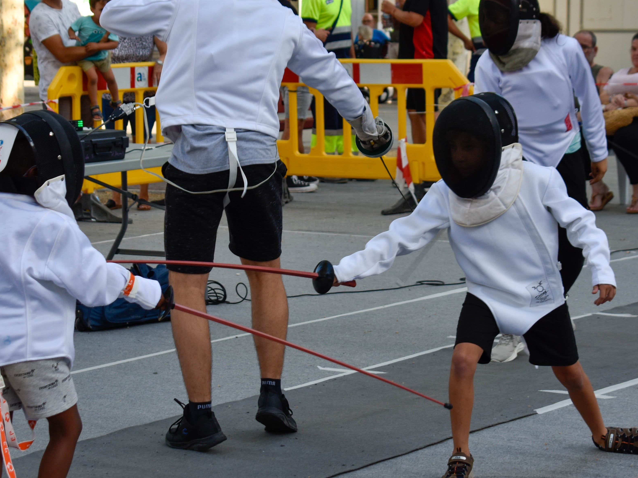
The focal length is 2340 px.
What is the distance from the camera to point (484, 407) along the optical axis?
9.46m

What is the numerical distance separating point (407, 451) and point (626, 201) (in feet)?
45.3

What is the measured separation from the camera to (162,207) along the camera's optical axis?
18763mm

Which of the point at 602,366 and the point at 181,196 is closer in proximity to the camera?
the point at 181,196

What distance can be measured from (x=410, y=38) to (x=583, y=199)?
10699 mm

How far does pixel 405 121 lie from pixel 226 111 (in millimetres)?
13469

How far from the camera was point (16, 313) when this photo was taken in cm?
638

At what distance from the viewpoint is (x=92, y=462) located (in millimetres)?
8194

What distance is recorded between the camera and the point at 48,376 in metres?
6.50

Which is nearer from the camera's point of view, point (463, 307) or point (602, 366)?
point (463, 307)

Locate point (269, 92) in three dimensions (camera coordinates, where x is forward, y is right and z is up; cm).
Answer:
(859, -18, 54)

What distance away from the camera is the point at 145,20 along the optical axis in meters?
8.36

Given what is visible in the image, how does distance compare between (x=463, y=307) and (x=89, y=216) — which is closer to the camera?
(x=463, y=307)

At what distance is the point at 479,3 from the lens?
35.3 ft

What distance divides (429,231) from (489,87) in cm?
318

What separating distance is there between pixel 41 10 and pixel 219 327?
7.04m

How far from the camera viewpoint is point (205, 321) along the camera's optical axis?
8480 millimetres

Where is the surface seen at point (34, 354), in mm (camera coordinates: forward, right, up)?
(6406, -777, -316)

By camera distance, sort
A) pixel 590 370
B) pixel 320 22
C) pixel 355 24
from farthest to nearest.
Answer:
pixel 355 24
pixel 320 22
pixel 590 370

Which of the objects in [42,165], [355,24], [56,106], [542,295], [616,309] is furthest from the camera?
[355,24]

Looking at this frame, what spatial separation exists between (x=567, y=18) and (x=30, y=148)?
41024 millimetres

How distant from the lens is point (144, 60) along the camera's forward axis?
72.1 ft

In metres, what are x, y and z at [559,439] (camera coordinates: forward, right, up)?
(8.64, 0.89, -0.74)
